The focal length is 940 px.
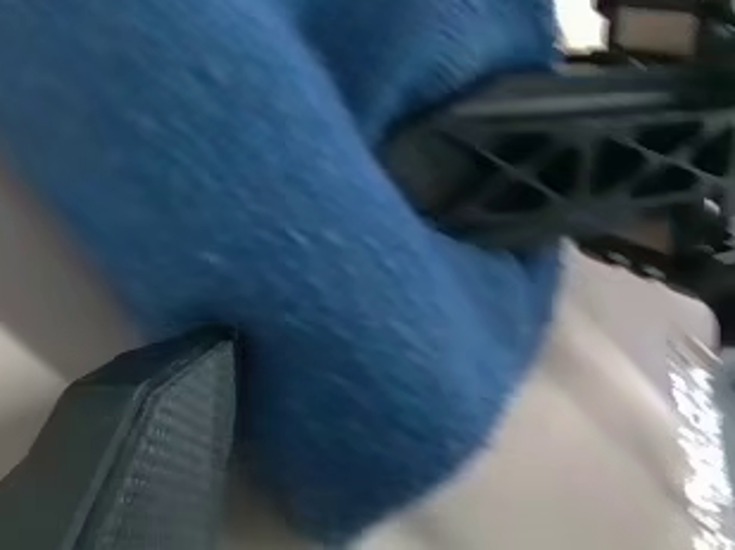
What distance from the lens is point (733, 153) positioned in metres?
0.152

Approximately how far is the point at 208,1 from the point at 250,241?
0.077 feet

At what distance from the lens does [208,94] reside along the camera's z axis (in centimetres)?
9.2

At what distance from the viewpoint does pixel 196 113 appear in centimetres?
9.2

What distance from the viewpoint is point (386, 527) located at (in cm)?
11.7

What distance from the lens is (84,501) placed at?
0.067 m

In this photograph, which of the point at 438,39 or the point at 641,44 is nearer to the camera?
the point at 438,39

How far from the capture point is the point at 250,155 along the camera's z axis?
0.093 metres

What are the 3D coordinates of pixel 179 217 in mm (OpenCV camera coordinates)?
(-18, -6, 94)

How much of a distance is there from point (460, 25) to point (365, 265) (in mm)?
45

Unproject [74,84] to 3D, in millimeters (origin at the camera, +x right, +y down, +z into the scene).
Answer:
(-28, -19, 94)

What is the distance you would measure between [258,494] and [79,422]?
0.032m

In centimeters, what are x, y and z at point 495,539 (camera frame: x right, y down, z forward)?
(1.9, 3.9, 13.8)

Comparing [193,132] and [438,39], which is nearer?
[193,132]

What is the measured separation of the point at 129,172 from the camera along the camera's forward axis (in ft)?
0.310

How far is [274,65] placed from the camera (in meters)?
0.094

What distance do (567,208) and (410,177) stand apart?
25mm

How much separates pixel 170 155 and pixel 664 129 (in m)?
0.083

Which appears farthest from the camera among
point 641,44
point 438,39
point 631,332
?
point 631,332

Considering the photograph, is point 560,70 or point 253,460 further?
point 560,70

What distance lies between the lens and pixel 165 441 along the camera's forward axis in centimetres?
8.0

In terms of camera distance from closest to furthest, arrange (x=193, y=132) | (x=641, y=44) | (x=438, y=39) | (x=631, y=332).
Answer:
(x=193, y=132) → (x=438, y=39) → (x=641, y=44) → (x=631, y=332)

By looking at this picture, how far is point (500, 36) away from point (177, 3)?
0.056 metres
